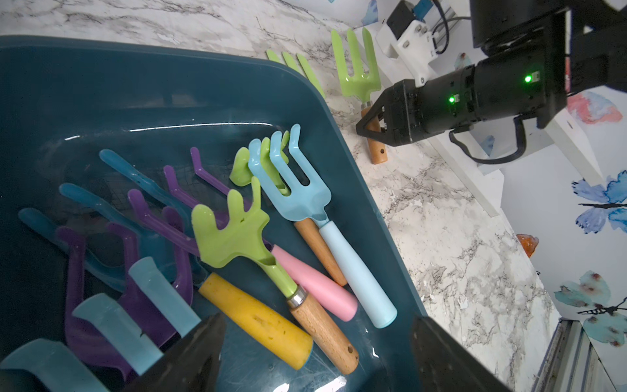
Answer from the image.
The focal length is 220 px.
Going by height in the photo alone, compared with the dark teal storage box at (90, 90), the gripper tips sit lower.
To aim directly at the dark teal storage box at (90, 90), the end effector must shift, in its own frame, up.
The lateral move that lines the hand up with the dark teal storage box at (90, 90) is 6.4 inches to the left.
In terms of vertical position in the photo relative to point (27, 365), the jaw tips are further up.
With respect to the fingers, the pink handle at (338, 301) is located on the right.
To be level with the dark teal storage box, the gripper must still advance 4.4 inches.
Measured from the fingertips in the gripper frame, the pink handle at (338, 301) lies 0.8 inches to the right, 3.5 inches down and 3.3 inches forward.
